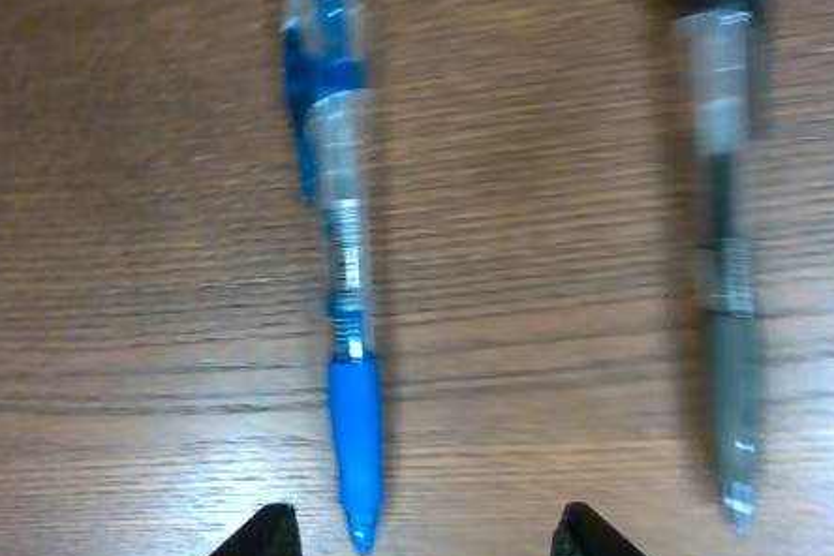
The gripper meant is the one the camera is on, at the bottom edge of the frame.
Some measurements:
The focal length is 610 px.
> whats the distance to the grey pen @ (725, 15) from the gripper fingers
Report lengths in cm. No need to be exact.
10 centimetres
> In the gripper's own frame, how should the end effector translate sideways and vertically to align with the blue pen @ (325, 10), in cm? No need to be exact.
2 centimetres to the left; 7 centimetres up
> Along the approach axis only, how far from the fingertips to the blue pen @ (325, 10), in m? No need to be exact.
0.06 metres
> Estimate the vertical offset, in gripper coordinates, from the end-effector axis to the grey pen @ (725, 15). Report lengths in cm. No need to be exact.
7 centimetres up
